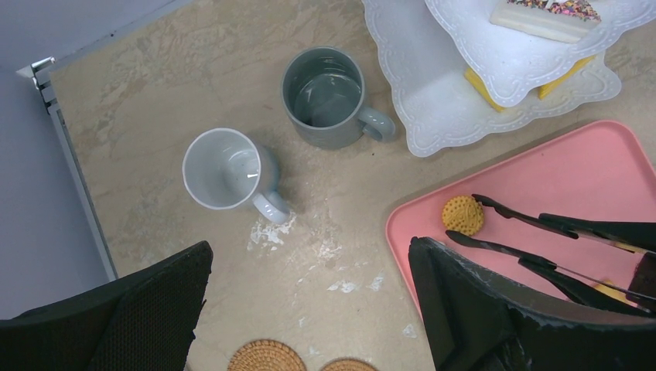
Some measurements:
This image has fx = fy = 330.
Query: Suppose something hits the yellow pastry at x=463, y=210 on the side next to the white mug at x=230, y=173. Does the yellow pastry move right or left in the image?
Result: Right.
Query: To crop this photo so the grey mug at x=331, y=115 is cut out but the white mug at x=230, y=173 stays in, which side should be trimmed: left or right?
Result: Right.
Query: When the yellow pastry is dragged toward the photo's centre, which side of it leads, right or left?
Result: Left.
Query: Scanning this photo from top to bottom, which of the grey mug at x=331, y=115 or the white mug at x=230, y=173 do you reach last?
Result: The white mug.
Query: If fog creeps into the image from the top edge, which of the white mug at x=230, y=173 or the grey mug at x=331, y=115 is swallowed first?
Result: The grey mug.
